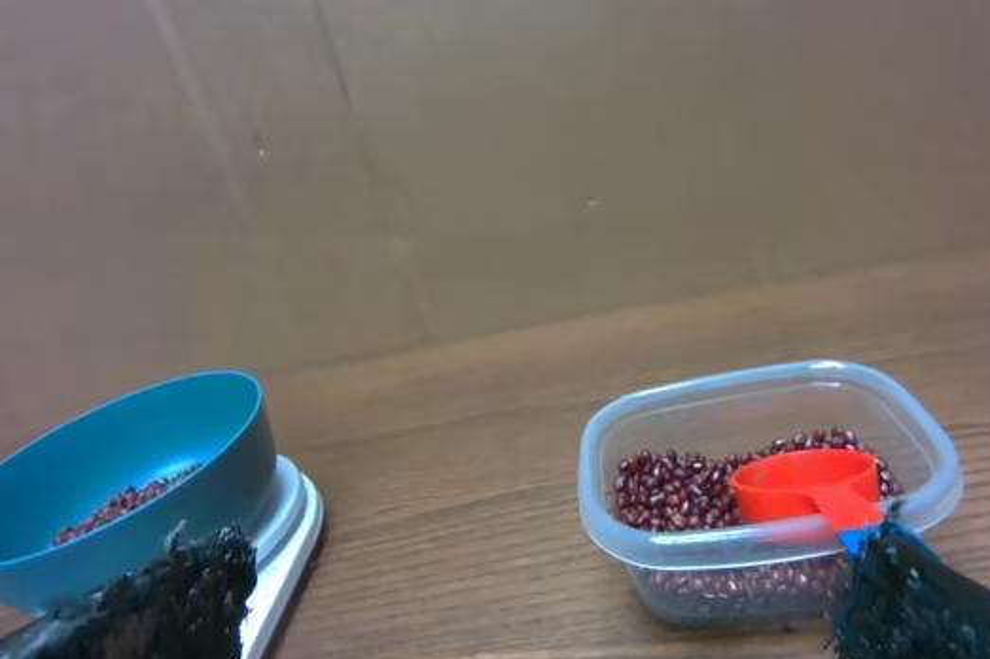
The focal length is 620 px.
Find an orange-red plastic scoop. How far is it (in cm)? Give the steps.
Location: (790, 495)
Opposite edges: (735, 490), (879, 490)
Size in pixels = 879 - 735 = 144 px
Actual size ≈ 6.0 cm
Distance = focal length · actual size / size in pixels = 620 · 6.0 / 144 = 25.8 cm
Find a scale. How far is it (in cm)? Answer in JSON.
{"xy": [284, 531], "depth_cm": 36.6}
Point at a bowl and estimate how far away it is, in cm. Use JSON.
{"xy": [188, 423], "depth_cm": 42.7}
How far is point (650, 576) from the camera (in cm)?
26.7
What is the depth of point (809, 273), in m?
0.59
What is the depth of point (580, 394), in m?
0.49
